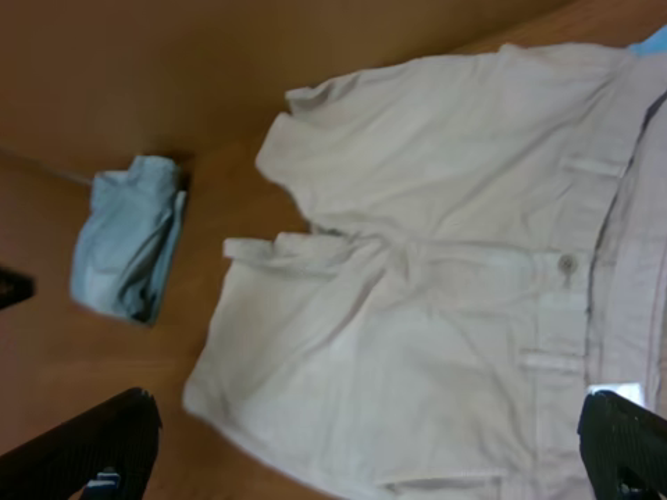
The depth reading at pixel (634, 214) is 37.4 centimetres.
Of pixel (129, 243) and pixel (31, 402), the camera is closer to pixel (129, 243).
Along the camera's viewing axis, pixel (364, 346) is 49.5 centimetres out.
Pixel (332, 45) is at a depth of 58.0 centimetres.
